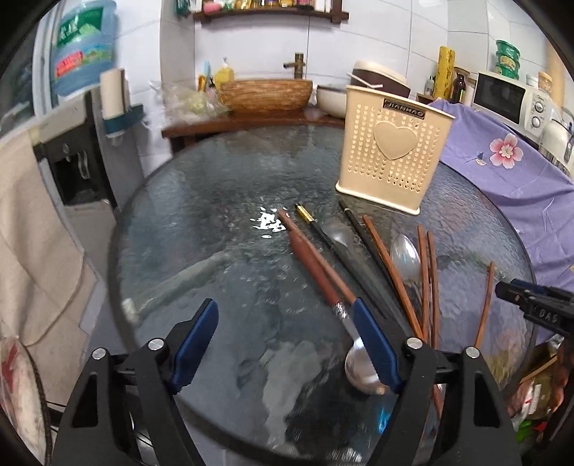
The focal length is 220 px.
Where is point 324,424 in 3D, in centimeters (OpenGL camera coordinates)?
(2.5, -12.2, -10.7)

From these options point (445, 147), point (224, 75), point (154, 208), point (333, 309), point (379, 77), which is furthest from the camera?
point (224, 75)

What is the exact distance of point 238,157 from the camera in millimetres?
413

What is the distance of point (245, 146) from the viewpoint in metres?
0.47

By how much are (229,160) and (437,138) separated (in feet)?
1.18

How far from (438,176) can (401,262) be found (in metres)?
0.38

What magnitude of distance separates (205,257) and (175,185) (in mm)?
190

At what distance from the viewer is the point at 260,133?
55.0 cm

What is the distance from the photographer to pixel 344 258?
21.7 cm

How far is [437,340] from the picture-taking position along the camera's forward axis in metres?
0.14

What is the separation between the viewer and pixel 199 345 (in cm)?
8.2

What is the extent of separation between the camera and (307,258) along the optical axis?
0.672ft

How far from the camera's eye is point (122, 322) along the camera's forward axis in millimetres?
150

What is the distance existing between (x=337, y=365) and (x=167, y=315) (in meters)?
0.14

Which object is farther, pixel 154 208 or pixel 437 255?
pixel 154 208

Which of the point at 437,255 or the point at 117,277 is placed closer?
the point at 117,277

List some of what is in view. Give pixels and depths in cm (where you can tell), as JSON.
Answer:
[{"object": "wooden-handled spoon", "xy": [358, 365], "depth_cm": 12.6}, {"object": "cream utensil holder", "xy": [391, 157], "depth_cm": 24.8}, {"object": "round glass table", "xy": [215, 215]}, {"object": "woven basin", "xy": [265, 93], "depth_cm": 64.3}, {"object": "water dispenser", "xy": [72, 151]}]

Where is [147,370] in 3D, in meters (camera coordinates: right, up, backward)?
(-0.046, -0.043, -0.053)
